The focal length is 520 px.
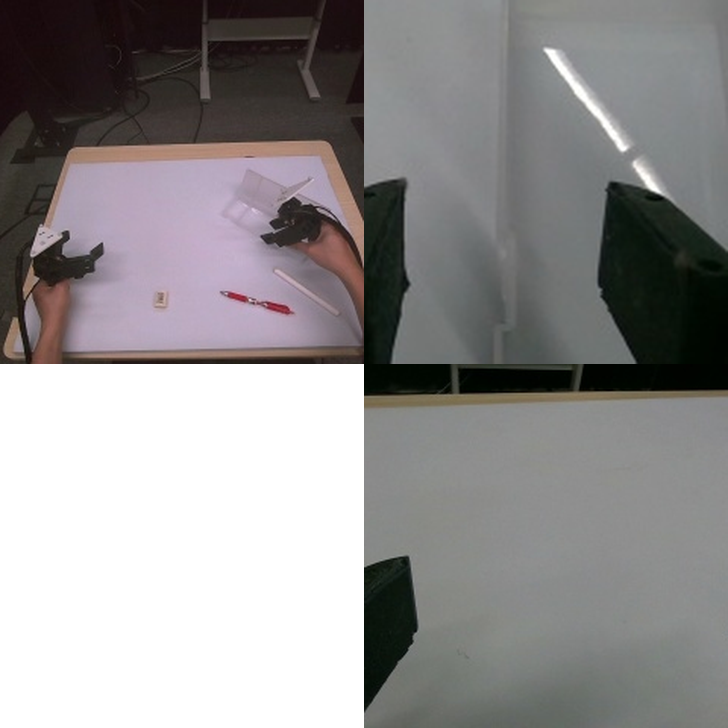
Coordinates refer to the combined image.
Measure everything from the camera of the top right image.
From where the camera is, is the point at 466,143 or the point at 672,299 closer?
the point at 672,299

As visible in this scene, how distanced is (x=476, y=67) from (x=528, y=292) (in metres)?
0.071

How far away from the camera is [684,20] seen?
175 millimetres

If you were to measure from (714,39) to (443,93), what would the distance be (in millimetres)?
88

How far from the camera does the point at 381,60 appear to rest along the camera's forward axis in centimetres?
15.6

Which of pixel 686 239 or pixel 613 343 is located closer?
pixel 686 239

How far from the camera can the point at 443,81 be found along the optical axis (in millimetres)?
157

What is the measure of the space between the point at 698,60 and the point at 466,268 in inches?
3.83

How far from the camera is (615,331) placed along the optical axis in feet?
0.473

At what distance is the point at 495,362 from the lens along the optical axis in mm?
136

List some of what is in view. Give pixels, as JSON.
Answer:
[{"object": "clear box", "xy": [627, 76]}]

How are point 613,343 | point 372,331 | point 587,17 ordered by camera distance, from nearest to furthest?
point 372,331, point 613,343, point 587,17

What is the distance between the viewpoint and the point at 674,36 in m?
0.173

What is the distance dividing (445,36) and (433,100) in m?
0.023

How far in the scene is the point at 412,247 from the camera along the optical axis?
0.142m

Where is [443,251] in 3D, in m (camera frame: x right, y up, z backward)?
(-0.029, -0.020, -0.143)

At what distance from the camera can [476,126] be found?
0.508ft

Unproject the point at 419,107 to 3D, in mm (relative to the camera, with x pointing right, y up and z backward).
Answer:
(-39, 23, -154)
